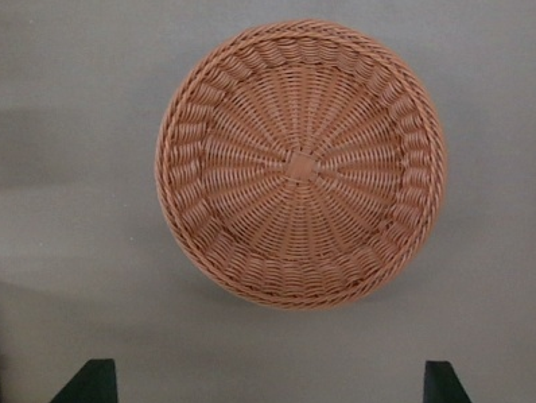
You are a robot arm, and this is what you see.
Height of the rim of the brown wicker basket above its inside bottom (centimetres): 4.6 cm
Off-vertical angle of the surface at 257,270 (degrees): 38 deg
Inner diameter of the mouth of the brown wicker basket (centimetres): 27.4 cm
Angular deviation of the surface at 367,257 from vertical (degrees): 42 deg
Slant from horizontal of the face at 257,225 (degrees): 1 deg
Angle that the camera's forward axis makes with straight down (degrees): 11 deg
